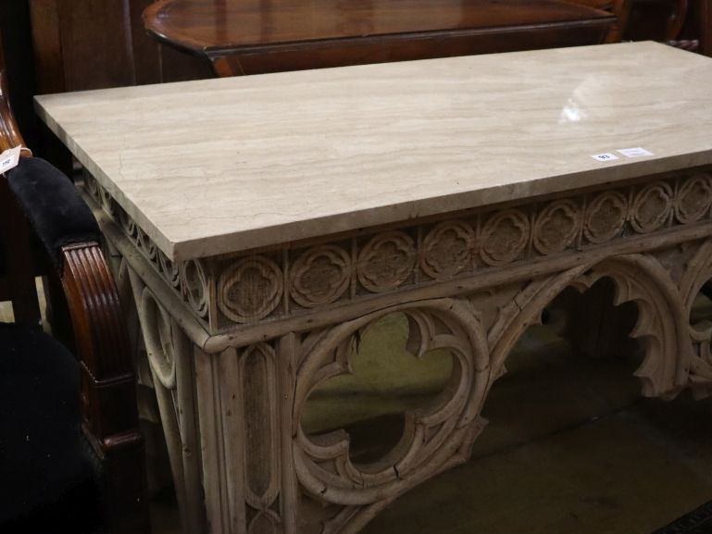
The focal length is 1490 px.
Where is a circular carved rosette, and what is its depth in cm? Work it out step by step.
Pixel: (250, 289)
Edges: (225, 316), (275, 263)
Span in the image = sqrt((275 - 225)^2 + (316 - 263)^2) = 73 px
Actual span ≈ 10.3 cm
Distance = focal length * actual span / span in the image = 1490 * 10.3 / 73 = 210.2 cm
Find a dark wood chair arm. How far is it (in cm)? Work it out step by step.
Pixel: (100, 348)
Edges: (81, 244), (120, 448)
Span in the image = sqrt((120 - 81)^2 + (448 - 244)^2) = 208 px
Actual span ≈ 28.0 cm
Distance = focal length * actual span / span in the image = 1490 * 28.0 / 208 = 200.6 cm
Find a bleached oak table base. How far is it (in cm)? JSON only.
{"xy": [457, 309], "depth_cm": 233.9}
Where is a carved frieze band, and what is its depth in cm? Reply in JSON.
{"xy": [480, 240], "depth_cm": 231.4}
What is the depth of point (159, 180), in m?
2.173
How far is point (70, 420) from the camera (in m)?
2.129
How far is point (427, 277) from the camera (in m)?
2.296
